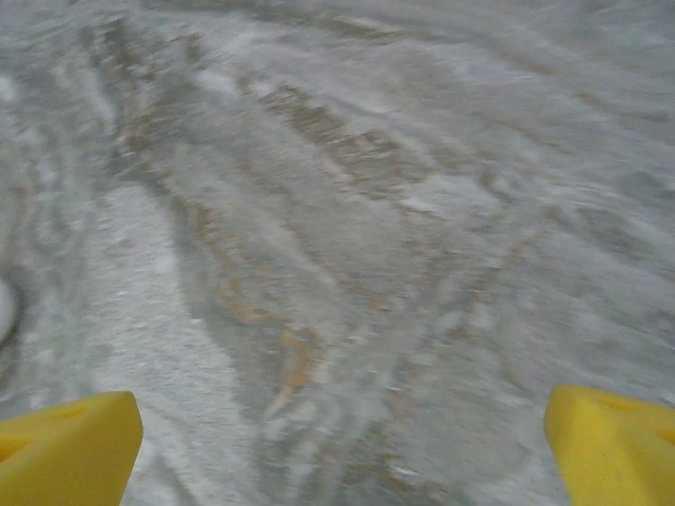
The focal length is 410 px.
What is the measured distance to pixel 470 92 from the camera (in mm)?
266

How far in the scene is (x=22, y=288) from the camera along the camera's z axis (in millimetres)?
225

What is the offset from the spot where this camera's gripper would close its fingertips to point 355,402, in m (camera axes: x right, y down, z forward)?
(0.007, 0.034, 0.098)

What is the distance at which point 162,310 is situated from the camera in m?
0.215

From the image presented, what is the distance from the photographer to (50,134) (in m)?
0.271

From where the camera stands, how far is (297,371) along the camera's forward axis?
19.9cm

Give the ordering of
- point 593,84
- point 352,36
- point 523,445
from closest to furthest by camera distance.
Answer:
point 523,445 → point 593,84 → point 352,36

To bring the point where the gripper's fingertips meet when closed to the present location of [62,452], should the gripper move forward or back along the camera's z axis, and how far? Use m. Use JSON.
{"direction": "back", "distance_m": 0.024}

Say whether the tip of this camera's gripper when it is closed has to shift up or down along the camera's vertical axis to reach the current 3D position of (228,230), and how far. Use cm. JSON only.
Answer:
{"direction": "up", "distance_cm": 4.8}

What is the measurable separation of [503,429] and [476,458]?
0.058ft

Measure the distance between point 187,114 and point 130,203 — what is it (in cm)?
7.2

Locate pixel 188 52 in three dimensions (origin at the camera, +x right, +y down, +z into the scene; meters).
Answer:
(-0.109, -0.146, 0.297)

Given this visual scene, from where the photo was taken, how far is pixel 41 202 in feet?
0.813

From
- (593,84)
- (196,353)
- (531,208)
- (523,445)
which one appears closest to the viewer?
(523,445)

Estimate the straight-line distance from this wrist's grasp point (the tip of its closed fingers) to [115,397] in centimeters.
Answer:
4.9

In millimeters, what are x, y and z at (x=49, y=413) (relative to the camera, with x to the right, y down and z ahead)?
(-57, 32, 80)

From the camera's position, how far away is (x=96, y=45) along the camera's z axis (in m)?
0.305

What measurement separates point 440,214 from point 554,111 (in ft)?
0.352

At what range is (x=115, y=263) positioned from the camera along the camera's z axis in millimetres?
228

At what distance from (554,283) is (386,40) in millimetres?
200

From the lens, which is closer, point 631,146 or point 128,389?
point 128,389

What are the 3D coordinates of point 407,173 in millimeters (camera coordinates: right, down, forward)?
(40, -47, 243)

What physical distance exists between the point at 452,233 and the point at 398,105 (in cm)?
9.6

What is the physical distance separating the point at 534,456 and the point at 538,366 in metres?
0.040

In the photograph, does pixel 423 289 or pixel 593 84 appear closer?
pixel 423 289

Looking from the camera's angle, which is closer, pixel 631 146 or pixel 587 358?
pixel 587 358

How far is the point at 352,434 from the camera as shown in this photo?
0.185 metres
